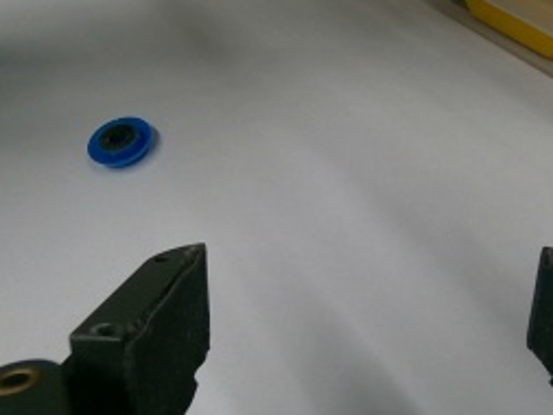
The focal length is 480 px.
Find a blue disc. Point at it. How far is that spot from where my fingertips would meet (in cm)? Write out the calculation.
Where the fingertips would meet: at (360, 265), depth ≈ 11.2 cm
Blue disc: at (121, 138), depth ≈ 21.7 cm
Ahead = object depth − fingertip depth = 21.7 − 11.2 = 10.5 cm
Right of the fingertips ≈ -10.1 cm
Down from the fingertips ≈ -5.2 cm
Total distance = √(ahead² + right² + down²) = √(10.5² + (-10.1)² + (-5.2)²) = 15.5 cm
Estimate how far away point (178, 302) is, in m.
0.08
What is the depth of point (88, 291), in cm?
18.4
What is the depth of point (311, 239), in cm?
18.5
